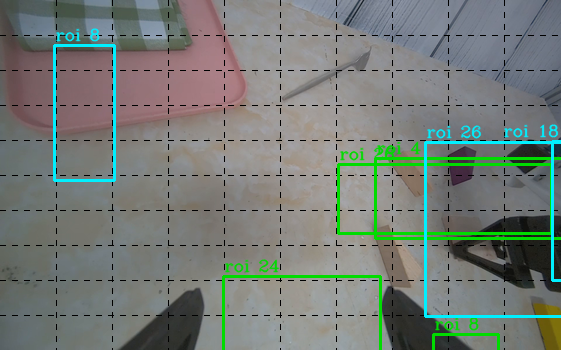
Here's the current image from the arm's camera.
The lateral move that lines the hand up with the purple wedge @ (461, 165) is 11 inches right.
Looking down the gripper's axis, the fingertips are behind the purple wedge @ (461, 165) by 9 inches.
